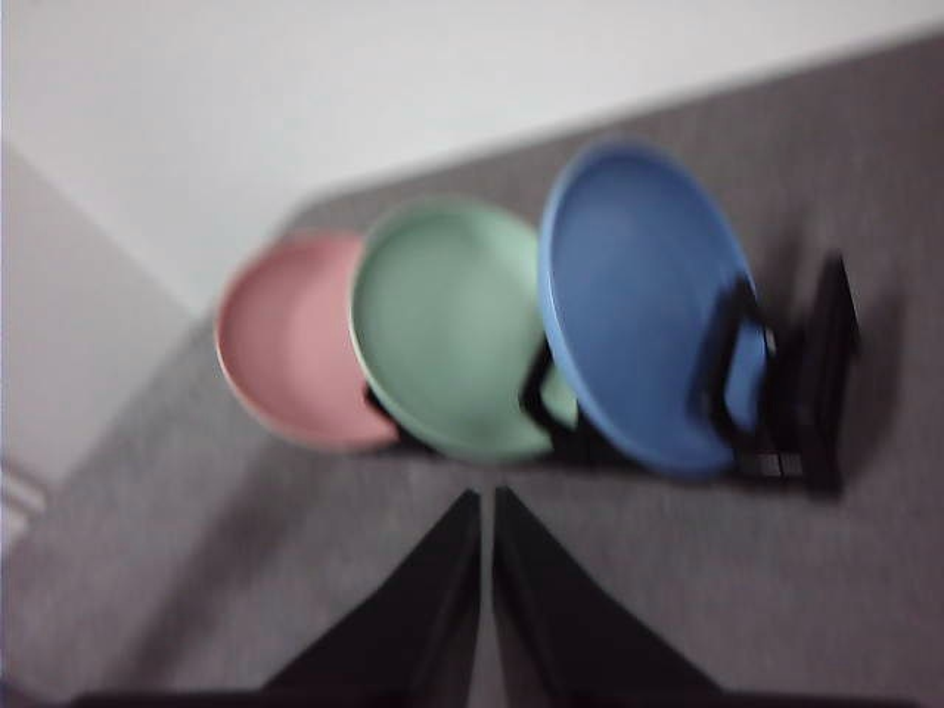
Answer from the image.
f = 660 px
(1) In the picture, would the pink plate at (283, 338) be moved right or left to get to the mint-green plate at (447, 332)?
a. left b. right
Solution: b
(2) As pictured, is the blue plate at (640, 258) to the right or the left of the gripper fingers?
a. left b. right
Solution: b
